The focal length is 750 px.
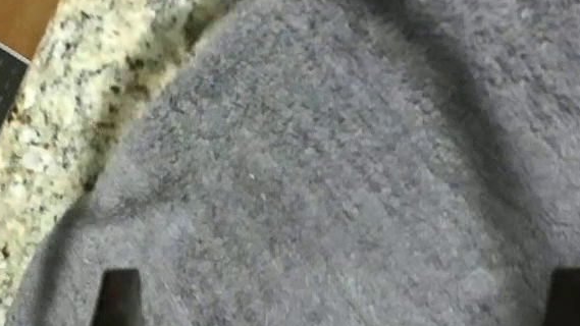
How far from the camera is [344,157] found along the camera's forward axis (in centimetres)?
30.1

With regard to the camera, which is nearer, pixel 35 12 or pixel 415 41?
pixel 415 41

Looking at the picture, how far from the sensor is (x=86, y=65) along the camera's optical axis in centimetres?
31.4

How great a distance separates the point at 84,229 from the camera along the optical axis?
323 millimetres

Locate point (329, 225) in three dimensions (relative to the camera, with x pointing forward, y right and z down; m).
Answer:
(0.308, 0.016, 0.026)

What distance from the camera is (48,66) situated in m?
0.317

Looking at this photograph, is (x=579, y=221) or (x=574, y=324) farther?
(x=579, y=221)

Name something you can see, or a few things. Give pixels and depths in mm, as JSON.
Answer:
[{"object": "granite counter", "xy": [37, 153], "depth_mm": 323}]

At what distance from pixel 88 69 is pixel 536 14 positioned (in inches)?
6.92

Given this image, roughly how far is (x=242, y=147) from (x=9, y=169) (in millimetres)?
108

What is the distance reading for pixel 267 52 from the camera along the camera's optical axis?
11.77 inches

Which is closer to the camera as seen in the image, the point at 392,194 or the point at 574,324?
the point at 574,324

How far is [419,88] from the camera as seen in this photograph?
29.3 cm

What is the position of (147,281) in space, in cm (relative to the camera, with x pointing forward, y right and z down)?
(32.3, -6.3, 5.2)

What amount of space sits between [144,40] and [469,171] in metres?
0.140

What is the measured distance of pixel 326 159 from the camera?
303 millimetres

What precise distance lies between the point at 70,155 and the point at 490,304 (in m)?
0.186

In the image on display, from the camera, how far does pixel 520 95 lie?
28.9 centimetres
